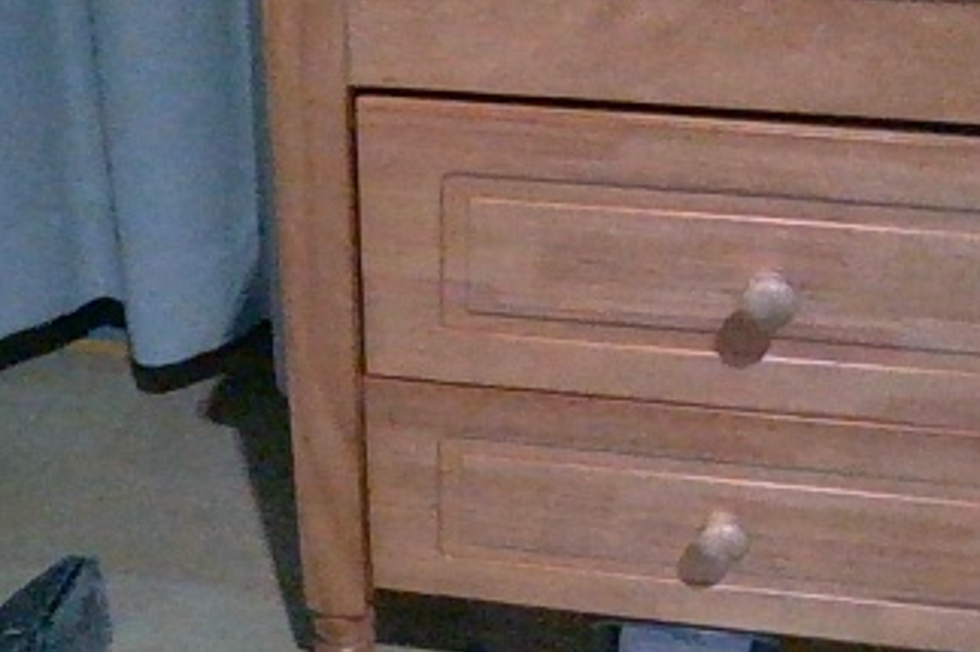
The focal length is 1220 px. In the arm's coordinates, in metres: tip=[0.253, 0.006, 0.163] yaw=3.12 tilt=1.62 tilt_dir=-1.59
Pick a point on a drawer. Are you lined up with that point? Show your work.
Drawer: pixel (535, 247)
Spot straight below the gripper: below the image
Gap right in the image ≈ 0.022 m
Gap up in the image ≈ 0.412 m
Image right, in the arm's axes = (cos(yaw), sin(yaw)) = (cos(3.12), sin(3.12)) = (-1.000, 0.022)
Image up, in the arm's axes = (-sin(yaw), cos(yaw)) = (-0.022, -1.000)
Move = gap right · image right + gap up · image up = 0.022 · (-1.000, 0.022) + 0.412 · (-0.022, -1.000) = (-0.031, -0.412) m
New position = tip + move = (0.253, 0.006) + (-0.031, -0.412) = (0.222, -0.406) m
Length of the move = √((-0.031)² + (-0.412)²) = 0.413 m
Lined up (within 0.02 m)? 0.413 ≥ 0.02, so no
